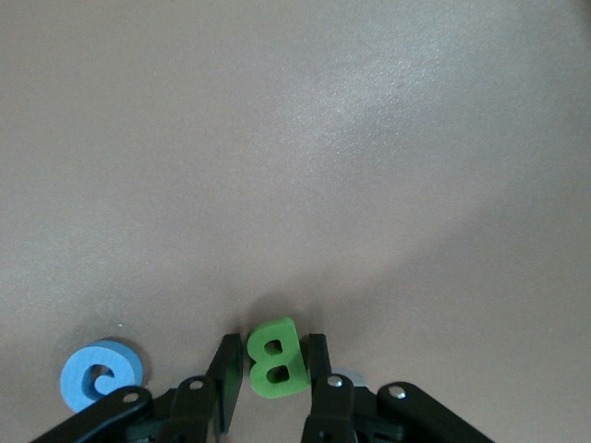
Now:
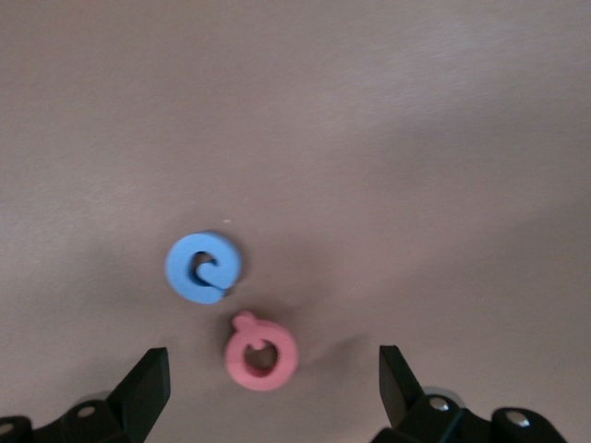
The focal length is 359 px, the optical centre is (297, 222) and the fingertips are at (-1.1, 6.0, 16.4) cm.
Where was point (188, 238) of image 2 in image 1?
[80, 353]
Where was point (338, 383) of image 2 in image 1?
out of view
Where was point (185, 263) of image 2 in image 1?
[80, 379]
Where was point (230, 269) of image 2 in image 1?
[128, 377]
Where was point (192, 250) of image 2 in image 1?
[86, 365]
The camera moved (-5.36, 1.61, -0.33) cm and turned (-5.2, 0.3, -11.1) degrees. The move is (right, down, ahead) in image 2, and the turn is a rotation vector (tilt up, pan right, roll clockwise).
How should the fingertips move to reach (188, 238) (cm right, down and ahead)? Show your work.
Same point in image 1: (80, 353)
Lens distortion: small
Corrected for the turn = (80, 353) rotated by (5.2, -0.3, 11.1) degrees = (65, 275)
Shift in x = 65 - 188 = -123 px
Pixels from centre = 65 - 297 = -232 px
Depth = (focal length * move right - pixels from centre * move ahead) / shift = (359 * (-5.36) - (-232) * (-0.33)) / (-123) = (-1924.24 - 76.56) / (-123) = -2000.8 / (-123) = 16.3 cm
Right of the camera = (x - centre x) * depth / focal length = (188 - 297) * 16.3 / 359 = -4.9 cm
Down from the camera = (y - centre y) * depth / focal length = (238 - 222) * 16.3 / 359 = 0.7 cm
From the fingertips = (right, down, depth) - fingertips = (-4.9, 0.7, 16.3) - (-1.1, 6.0, 16.4) = (-3.8, -5.3, -0.1) cm
Between the fingers? no
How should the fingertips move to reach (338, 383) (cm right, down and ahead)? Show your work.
Same point in image 1: out of view, so can't triangulate
Estimated depth ~ 17.5 cm
Right of the camera = (x - centre x) * depth / focal length = (338 - 297) * 17.5 / 359 = 2.0 cm
Down from the camera = (y - centre y) * depth / focal length = (383 - 222) * 17.5 / 359 = 7.8 cm
From the fingertips = (right, down, depth) - fingertips = (2.0, 7.8, 17.5) - (-1.1, 6.0, 16.4) = (3.1, 1.8, 1.1) cm
Between the fingers? no
